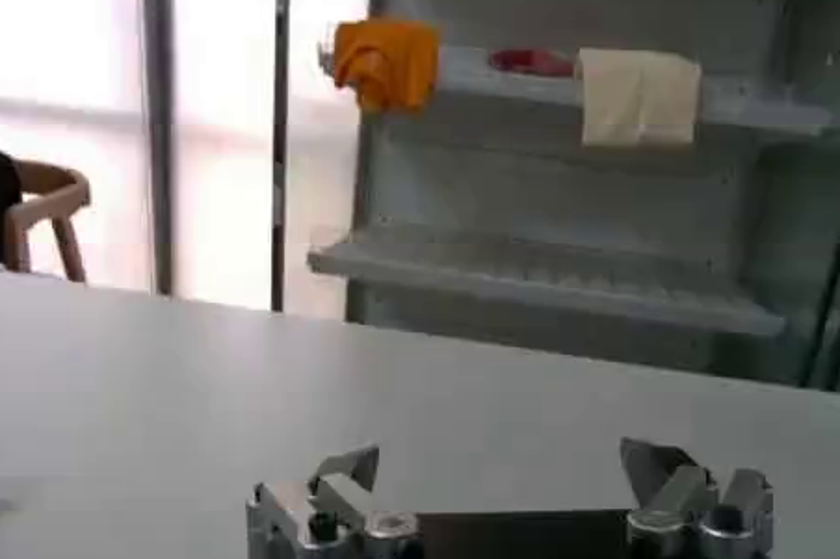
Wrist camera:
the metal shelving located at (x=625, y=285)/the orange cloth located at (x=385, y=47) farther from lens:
the metal shelving
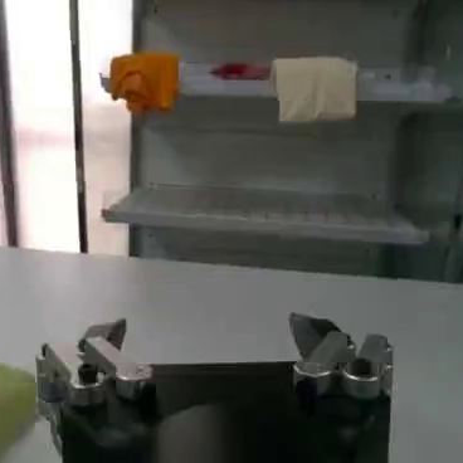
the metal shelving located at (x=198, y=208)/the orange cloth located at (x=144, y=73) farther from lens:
the metal shelving
